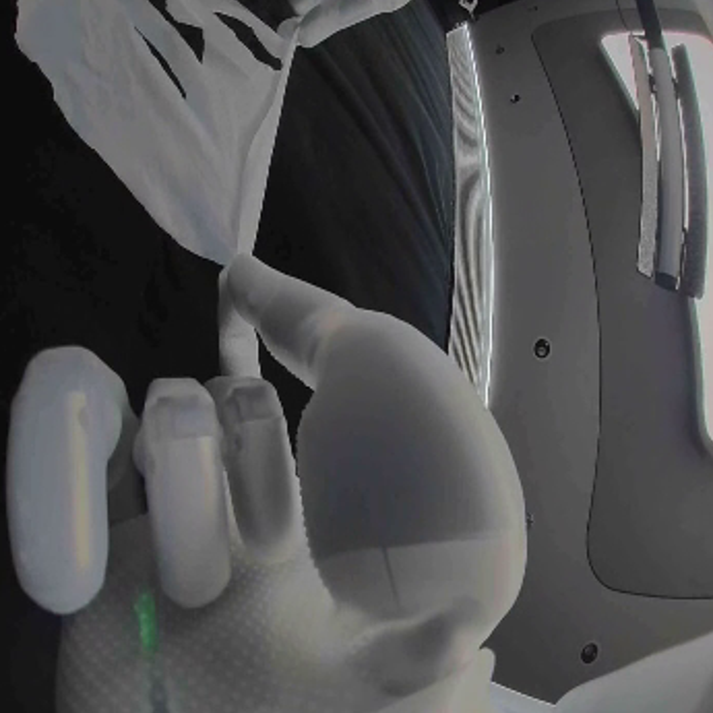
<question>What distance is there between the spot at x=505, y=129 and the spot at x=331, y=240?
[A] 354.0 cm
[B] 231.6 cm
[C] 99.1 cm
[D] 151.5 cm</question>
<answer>[D]</answer>
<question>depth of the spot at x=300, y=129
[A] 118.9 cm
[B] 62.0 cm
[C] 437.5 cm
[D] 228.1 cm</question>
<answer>[B]</answer>
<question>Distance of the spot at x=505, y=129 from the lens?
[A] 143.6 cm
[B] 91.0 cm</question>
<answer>[A]</answer>
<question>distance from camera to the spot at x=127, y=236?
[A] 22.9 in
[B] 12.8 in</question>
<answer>[B]</answer>
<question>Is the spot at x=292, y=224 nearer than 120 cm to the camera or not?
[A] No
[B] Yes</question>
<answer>[B]</answer>
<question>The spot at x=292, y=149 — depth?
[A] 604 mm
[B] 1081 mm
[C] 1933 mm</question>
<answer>[A]</answer>
